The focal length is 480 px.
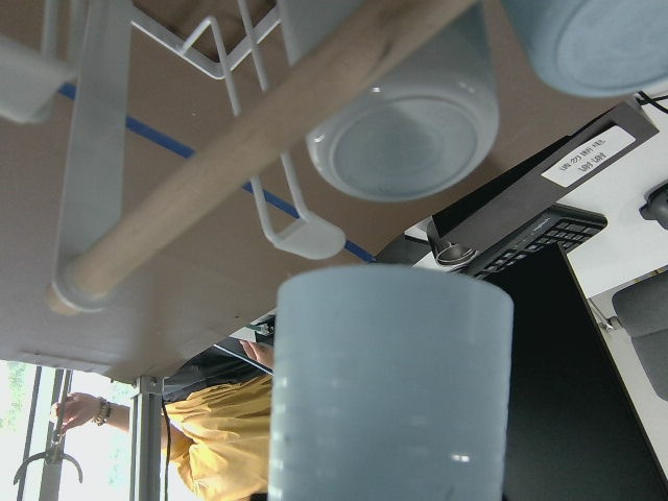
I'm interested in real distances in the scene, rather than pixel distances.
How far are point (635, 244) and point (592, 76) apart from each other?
81.2cm

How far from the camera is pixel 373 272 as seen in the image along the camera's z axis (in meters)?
0.105

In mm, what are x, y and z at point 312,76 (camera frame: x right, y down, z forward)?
(-5, -35, 98)

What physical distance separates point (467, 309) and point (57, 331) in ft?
1.739

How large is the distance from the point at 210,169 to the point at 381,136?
0.163 ft

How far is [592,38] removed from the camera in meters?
0.124

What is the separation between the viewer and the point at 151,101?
299 mm

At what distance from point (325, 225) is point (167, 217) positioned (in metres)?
0.062

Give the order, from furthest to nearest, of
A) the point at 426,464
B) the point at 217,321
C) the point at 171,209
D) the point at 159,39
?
the point at 217,321, the point at 159,39, the point at 171,209, the point at 426,464

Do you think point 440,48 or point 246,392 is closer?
point 440,48

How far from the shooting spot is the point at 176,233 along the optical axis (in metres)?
0.131

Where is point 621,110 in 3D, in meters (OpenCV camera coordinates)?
(0.258, -0.125, 0.433)

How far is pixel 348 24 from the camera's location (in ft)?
0.307

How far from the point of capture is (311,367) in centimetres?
10.7

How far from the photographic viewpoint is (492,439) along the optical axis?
0.359 ft

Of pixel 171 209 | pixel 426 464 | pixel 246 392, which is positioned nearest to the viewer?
pixel 426 464

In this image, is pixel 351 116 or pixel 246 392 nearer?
pixel 351 116

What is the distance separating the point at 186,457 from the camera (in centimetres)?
157.5

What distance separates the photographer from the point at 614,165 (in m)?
0.617

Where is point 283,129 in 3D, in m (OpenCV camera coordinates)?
(-0.011, -0.026, 0.106)

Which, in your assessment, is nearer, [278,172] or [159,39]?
[159,39]

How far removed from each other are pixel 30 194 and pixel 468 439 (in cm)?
35.6

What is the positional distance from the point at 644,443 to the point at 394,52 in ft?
1.322
